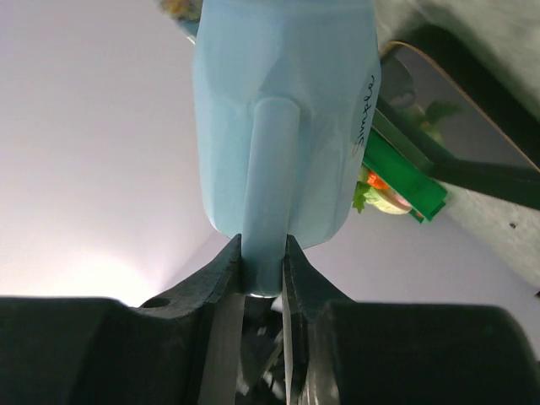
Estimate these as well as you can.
Question: The handle seen at (x=276, y=114): how wide? I need it in inches. Digits only.
Answer: 0.6

Question: Roughly how long would you say the handle seen at (x=276, y=114) is? I need it in inches. Digits only.
Answer: 2.7

Question: What's the z-distance of the handle seen at (x=276, y=114) from the camera? I need it in inches. Digits only.
Answer: 4.2

